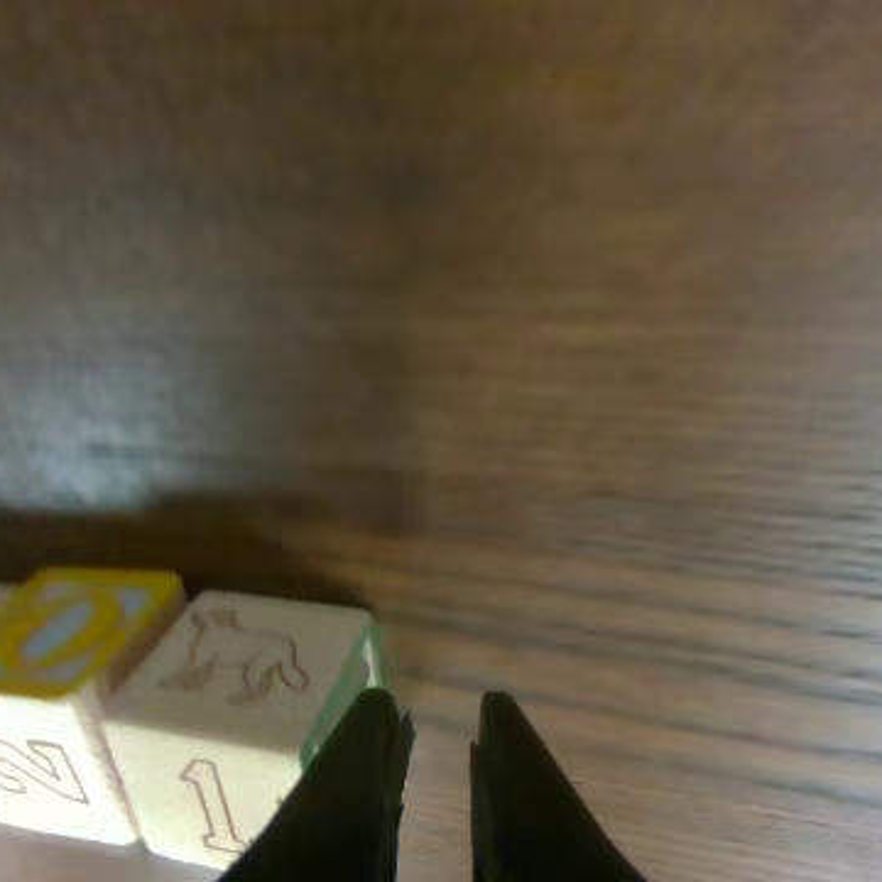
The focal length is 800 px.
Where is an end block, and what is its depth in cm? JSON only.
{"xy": [231, 721], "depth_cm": 10.7}
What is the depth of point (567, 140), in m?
0.09
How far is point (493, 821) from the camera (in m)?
0.07
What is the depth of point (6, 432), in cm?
13.3
